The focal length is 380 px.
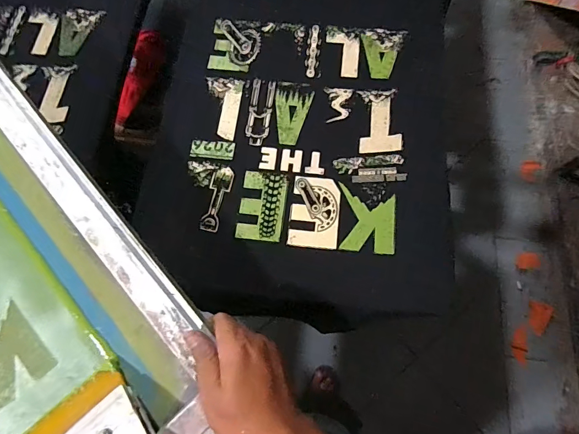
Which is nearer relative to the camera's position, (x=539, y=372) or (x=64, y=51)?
(x=64, y=51)

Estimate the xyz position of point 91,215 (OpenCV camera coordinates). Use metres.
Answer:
(-0.188, -0.003, 0.369)

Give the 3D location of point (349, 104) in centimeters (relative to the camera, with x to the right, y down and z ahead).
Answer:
(8.7, -16.4, 53.8)

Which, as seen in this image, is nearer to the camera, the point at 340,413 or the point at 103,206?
the point at 103,206

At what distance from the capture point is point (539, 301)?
133.6cm

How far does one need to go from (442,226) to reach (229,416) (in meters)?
1.350

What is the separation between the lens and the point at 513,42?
5.450ft

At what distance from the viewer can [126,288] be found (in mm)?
357

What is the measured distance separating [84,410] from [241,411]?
142mm

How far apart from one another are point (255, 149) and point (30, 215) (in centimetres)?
27.0

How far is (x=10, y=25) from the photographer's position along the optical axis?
605mm

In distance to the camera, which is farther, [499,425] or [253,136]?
[499,425]

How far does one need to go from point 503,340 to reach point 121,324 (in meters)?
1.366

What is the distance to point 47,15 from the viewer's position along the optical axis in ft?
1.998

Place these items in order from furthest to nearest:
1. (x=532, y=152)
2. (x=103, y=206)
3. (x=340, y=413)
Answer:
(x=532, y=152), (x=340, y=413), (x=103, y=206)

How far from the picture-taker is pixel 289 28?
0.576 metres

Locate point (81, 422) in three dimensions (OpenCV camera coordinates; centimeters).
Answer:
(-17.5, 17.2, 34.0)

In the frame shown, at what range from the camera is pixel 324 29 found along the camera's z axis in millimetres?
573

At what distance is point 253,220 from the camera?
500 millimetres

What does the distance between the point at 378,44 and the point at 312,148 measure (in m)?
0.200

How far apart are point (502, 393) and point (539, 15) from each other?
1.483 meters

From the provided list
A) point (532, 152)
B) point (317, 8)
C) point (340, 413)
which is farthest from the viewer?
point (532, 152)

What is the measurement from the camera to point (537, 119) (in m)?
1.468
